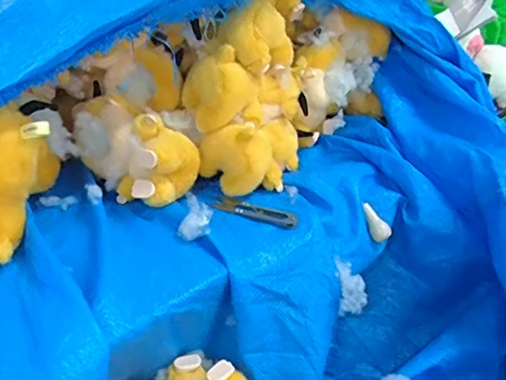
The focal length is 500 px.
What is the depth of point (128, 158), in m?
0.505
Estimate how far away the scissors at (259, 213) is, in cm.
54.2
